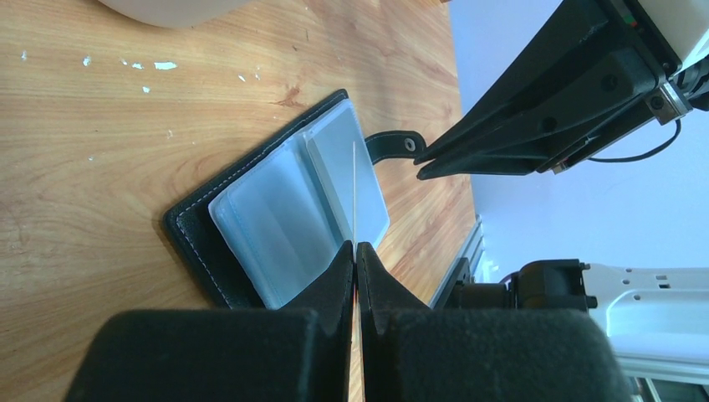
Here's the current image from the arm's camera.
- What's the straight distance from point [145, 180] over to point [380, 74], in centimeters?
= 24
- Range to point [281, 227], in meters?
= 0.16
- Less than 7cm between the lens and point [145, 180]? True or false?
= False.
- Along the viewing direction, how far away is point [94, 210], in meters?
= 0.10
